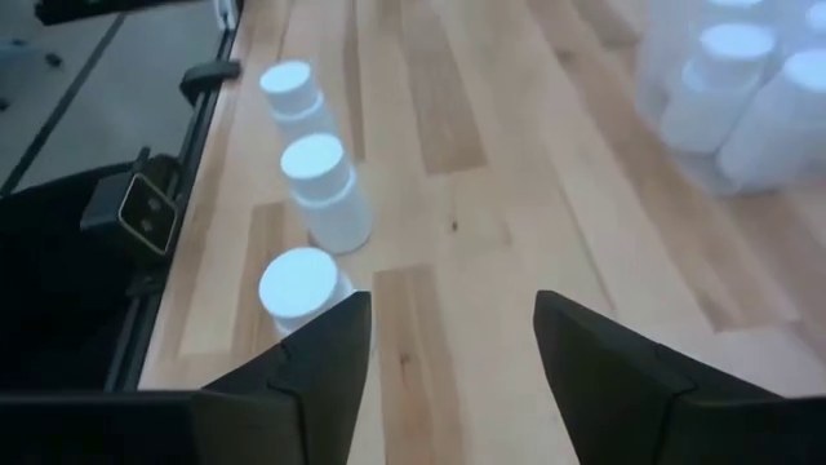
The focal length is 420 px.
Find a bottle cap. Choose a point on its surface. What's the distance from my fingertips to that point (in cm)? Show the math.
Where the fingertips would meet: at (454, 307), depth ≈ 10.9 cm
Bottle cap: at (300, 279), depth ≈ 18.3 cm
Forward = object depth − fingertip depth = 18.3 − 10.9 = 7.4 cm
Right of the fingertips ≈ -6.0 cm
Down from the fingertips ≈ 0.1 cm
Total distance = √(forward² + right² + down²) = √(7.4² + (-6.0)² + 0.1²) = 9.5 cm
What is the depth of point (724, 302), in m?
0.22
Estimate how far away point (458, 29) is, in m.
0.42
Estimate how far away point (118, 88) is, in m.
2.12
